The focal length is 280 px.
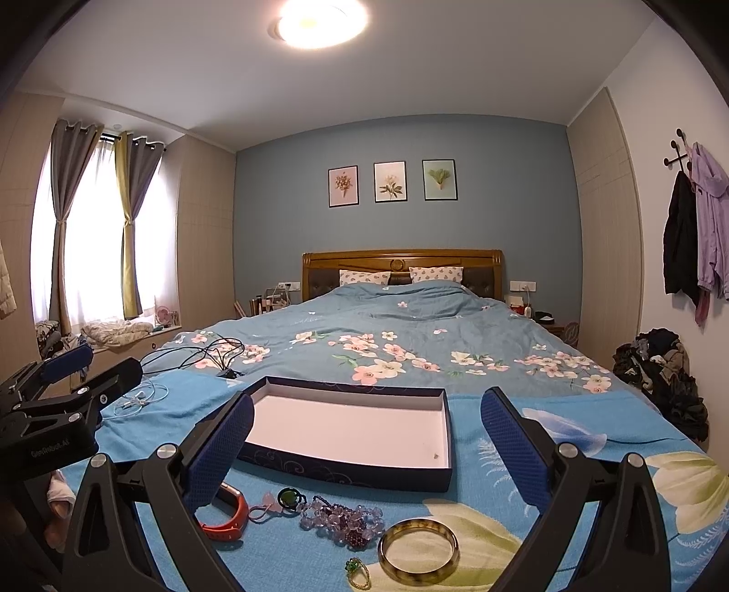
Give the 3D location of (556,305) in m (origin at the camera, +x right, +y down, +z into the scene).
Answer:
(1.729, -0.094, 2.130)

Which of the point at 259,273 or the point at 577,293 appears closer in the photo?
the point at 577,293

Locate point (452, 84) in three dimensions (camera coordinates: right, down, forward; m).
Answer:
(0.685, -1.840, 1.587)

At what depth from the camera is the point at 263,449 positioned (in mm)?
255

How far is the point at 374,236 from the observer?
96.60 inches

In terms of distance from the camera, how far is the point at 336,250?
2563 millimetres

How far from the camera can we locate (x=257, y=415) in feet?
1.234

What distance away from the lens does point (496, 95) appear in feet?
5.297

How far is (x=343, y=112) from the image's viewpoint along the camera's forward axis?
2112 millimetres

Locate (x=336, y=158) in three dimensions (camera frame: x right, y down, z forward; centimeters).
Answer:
(-28.5, -152.6, 241.1)

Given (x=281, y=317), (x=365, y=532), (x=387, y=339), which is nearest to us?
(x=365, y=532)

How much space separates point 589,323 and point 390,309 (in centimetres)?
184.9

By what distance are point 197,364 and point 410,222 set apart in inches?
81.19

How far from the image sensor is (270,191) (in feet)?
8.656

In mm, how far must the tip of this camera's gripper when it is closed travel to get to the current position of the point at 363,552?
149

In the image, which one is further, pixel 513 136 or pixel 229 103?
pixel 513 136

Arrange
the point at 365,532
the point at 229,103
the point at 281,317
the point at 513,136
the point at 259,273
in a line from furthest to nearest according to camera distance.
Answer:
the point at 259,273 → the point at 513,136 → the point at 229,103 → the point at 281,317 → the point at 365,532

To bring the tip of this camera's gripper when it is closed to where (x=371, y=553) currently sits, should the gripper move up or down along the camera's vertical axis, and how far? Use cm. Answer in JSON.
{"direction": "down", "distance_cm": 14.7}

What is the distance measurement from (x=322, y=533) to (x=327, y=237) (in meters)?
2.578

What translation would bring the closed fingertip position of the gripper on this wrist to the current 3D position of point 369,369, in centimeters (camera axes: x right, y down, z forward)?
(0.6, 9.9, 56.5)

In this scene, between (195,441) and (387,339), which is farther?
(387,339)

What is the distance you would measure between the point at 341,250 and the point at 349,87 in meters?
1.502

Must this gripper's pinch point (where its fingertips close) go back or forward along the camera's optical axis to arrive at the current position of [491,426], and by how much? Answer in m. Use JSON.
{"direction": "back", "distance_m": 0.034}

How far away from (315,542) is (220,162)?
131.18 inches

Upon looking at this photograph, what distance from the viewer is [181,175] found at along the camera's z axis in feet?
6.478

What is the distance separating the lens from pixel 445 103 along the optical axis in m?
1.883

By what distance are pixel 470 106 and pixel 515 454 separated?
2795 mm
